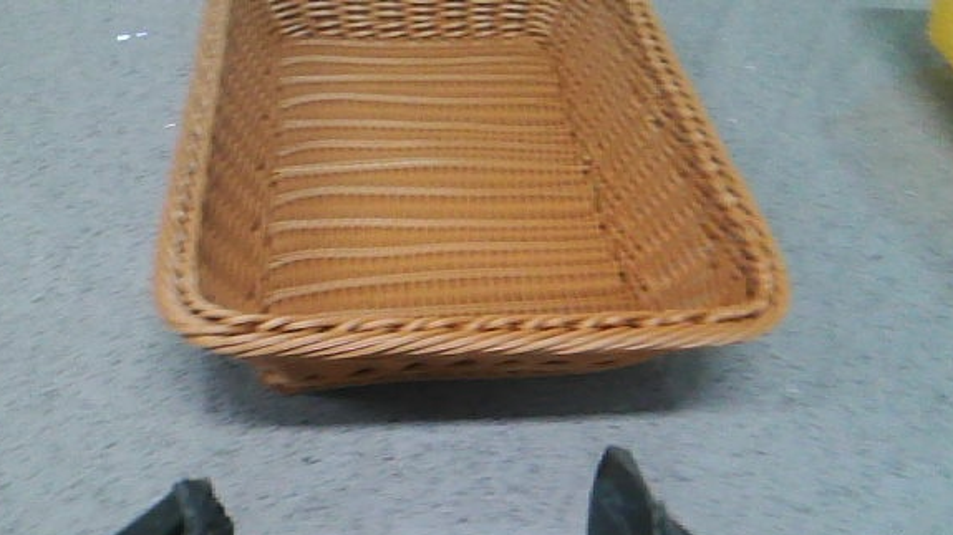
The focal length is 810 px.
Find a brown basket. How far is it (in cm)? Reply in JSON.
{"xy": [425, 189], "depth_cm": 42.6}
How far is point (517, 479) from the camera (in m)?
0.329
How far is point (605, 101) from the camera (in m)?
0.450
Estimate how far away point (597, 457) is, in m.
0.338
